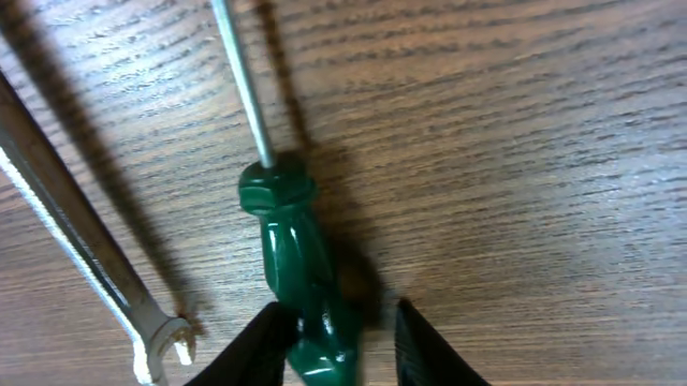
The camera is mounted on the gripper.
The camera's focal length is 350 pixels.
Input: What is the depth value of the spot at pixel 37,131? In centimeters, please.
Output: About 7.6cm.
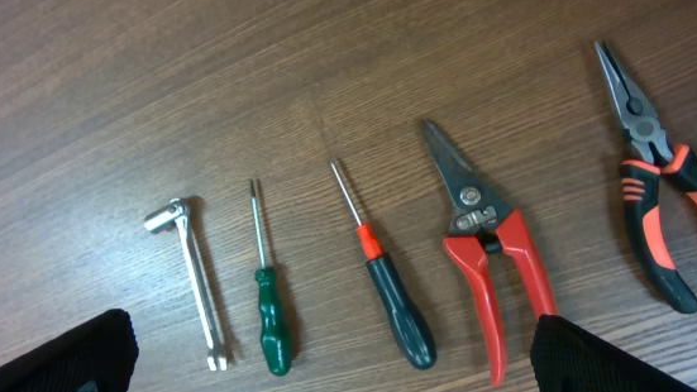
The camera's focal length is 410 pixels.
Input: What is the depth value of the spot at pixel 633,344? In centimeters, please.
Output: About 25.6cm.
